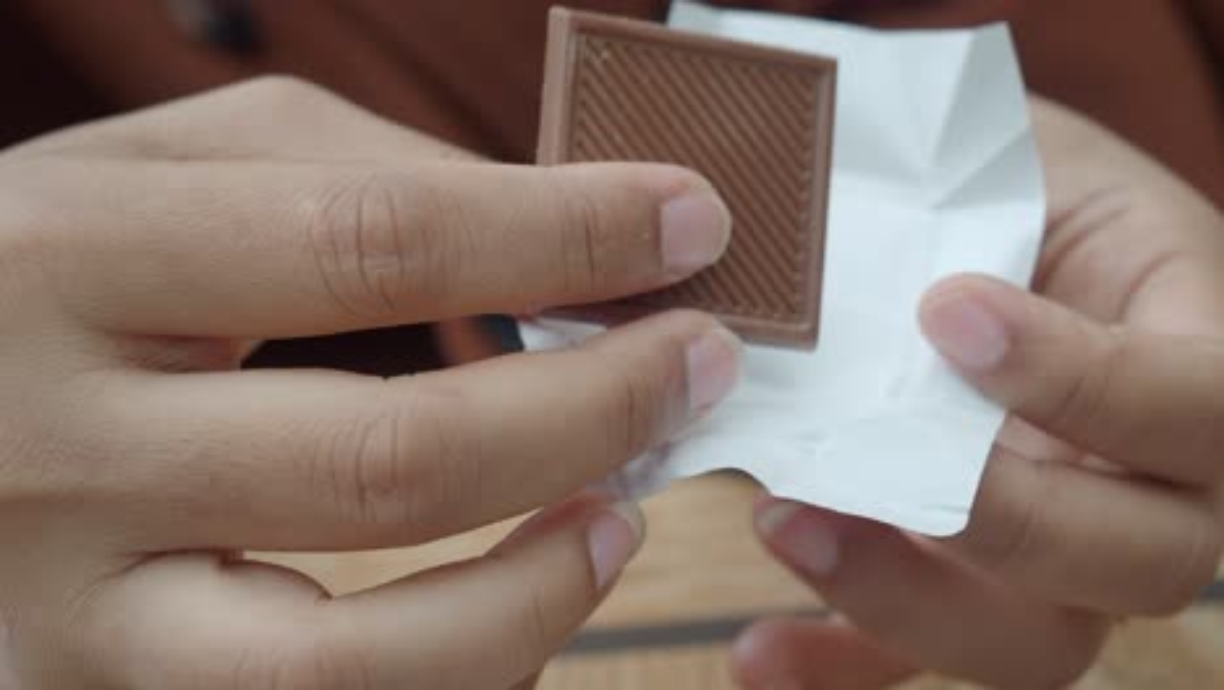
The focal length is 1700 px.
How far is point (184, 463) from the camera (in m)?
0.154
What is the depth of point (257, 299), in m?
0.157
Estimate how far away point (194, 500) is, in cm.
15.5
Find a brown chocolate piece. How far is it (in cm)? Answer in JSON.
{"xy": [715, 139], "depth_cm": 17.7}
